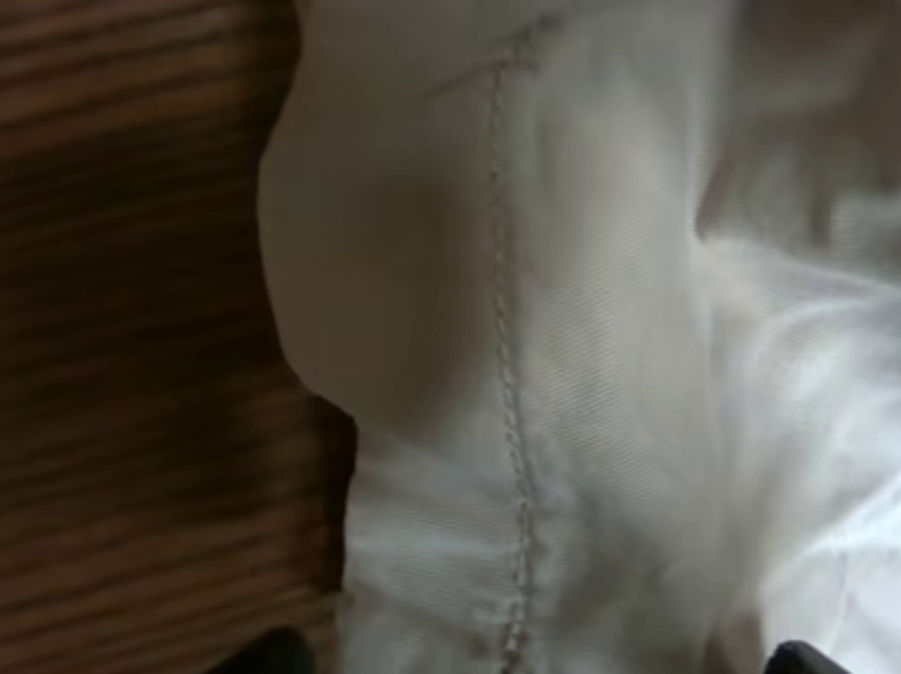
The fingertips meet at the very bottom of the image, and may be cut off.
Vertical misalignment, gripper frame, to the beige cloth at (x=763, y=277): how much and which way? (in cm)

Up by 4.1 cm.

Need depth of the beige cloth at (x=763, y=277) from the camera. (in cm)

Approx. 11.2 cm.

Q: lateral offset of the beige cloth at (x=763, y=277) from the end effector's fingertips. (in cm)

Right by 3.4 cm.

